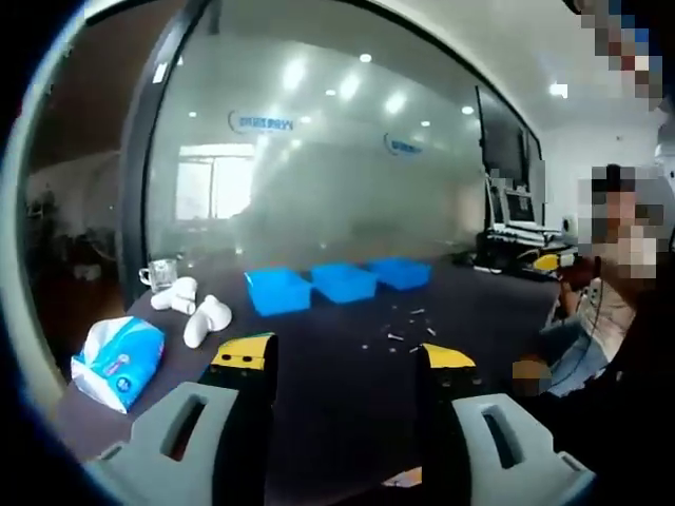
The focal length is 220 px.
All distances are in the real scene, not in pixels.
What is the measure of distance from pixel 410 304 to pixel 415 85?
1.125 meters

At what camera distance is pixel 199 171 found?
0.597 metres

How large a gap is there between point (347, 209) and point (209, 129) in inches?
23.65

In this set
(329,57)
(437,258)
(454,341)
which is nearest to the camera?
(454,341)

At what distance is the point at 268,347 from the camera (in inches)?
3.65

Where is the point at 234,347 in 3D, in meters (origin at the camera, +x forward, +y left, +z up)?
(0.086, 0.050, -0.047)

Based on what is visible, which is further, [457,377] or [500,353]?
[500,353]

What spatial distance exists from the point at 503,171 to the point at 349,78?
80.7 centimetres

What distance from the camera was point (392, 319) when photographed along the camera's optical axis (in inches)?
16.12

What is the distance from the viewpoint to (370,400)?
203 millimetres

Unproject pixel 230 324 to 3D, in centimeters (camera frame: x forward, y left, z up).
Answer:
(36.1, 21.1, -14.6)

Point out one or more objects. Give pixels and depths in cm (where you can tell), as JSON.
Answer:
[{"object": "dark worktop", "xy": [348, 389], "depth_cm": 22.1}, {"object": "glass cup", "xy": [160, 274]}, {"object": "tissue pack", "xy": [118, 361]}, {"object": "frosted glass wall", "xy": [316, 159]}]

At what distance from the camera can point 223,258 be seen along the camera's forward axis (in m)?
0.674

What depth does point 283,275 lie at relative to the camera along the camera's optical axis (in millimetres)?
554

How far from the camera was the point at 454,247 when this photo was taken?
121.0 centimetres

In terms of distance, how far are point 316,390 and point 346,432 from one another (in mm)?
71

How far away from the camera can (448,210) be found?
114.8cm

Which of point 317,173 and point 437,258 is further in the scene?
point 437,258
